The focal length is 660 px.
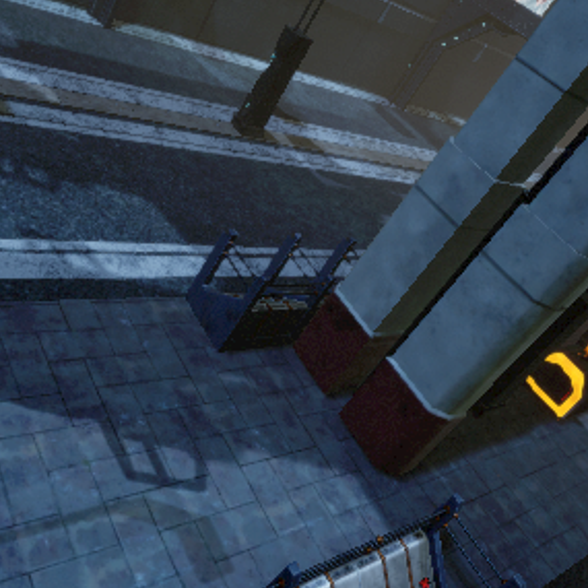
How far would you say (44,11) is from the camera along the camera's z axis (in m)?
13.8

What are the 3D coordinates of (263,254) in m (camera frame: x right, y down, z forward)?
(-0.55, -0.70, 10.98)

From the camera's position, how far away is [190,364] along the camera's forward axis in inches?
321

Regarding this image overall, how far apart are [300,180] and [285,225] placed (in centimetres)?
228

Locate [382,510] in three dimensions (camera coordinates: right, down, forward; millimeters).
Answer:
(997, 2469, 8115)

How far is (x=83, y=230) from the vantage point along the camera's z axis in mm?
8919

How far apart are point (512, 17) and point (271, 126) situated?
993 centimetres

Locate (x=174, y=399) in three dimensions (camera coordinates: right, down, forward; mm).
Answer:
(-1386, 1155, 7590)

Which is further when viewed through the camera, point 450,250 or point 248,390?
point 248,390

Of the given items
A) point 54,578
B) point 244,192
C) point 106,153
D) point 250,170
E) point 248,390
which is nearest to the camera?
point 54,578

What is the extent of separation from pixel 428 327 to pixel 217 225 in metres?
4.42

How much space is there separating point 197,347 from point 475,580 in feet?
13.7

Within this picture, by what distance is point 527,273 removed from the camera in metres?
7.00

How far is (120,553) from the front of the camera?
595cm

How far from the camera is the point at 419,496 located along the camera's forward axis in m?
8.66

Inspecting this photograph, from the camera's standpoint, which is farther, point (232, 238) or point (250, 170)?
point (250, 170)

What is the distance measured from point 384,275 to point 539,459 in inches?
181

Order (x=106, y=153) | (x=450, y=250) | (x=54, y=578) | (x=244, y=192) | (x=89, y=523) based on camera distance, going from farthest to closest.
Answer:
(x=244, y=192) > (x=106, y=153) > (x=450, y=250) > (x=89, y=523) > (x=54, y=578)

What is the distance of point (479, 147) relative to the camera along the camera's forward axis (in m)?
7.33

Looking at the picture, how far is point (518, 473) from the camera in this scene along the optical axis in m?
10.2

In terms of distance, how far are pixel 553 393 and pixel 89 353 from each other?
8.14 meters

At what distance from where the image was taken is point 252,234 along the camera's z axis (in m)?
11.3

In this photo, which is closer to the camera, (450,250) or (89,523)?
(89,523)
